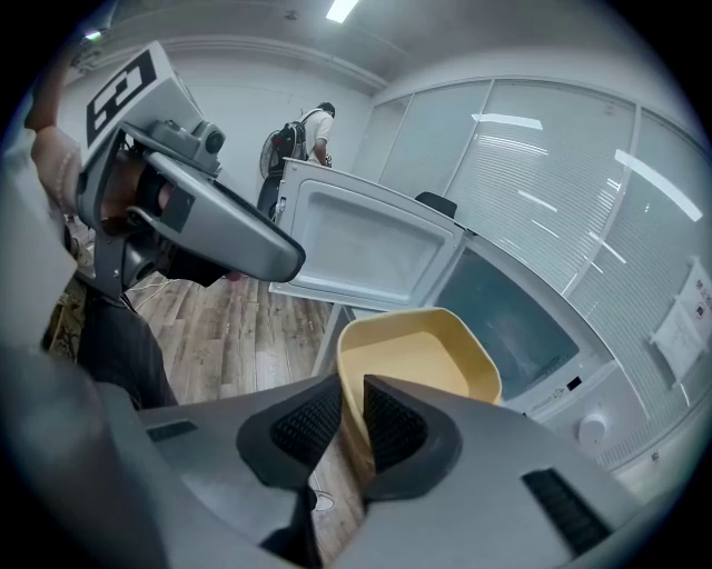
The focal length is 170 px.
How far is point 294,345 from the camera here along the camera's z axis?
3.378 ft

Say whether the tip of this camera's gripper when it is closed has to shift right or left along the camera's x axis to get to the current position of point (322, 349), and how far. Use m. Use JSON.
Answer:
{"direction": "left", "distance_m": 0.129}

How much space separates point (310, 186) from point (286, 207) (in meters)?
0.05

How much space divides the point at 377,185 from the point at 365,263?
0.468 ft

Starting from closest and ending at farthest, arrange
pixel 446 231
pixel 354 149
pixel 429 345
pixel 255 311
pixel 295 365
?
pixel 429 345, pixel 446 231, pixel 295 365, pixel 255 311, pixel 354 149

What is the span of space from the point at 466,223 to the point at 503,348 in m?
1.01

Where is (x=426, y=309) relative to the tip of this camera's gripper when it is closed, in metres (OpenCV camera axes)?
(0.077, -0.034, 0.053)

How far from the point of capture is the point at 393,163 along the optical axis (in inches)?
64.69

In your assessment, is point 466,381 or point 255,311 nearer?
point 466,381

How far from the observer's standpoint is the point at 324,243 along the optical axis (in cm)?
28.3

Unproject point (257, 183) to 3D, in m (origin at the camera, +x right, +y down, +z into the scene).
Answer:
(-1.609, -1.750, 2.250)

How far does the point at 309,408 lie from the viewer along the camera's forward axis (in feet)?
0.24

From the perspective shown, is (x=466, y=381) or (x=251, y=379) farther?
(x=251, y=379)

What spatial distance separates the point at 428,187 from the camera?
1.26 metres

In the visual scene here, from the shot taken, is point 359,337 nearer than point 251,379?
Yes

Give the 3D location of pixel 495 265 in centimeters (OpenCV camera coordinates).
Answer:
(24.9, -4.6, 24.8)

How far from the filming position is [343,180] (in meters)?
0.22

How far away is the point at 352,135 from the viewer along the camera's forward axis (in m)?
2.20

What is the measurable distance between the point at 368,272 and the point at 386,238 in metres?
0.08

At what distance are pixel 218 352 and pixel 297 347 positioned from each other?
48.8 centimetres

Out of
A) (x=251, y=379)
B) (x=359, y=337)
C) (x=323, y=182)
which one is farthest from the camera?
(x=251, y=379)

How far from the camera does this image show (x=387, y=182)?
1.75m

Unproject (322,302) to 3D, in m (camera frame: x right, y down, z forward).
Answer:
(-0.291, 0.106, 1.424)

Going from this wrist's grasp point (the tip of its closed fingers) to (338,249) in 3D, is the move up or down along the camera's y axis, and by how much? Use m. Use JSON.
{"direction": "up", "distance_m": 0.126}

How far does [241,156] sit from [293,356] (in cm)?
301.9

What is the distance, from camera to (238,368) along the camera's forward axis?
2.560 feet

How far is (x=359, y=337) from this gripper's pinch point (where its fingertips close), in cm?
3.4
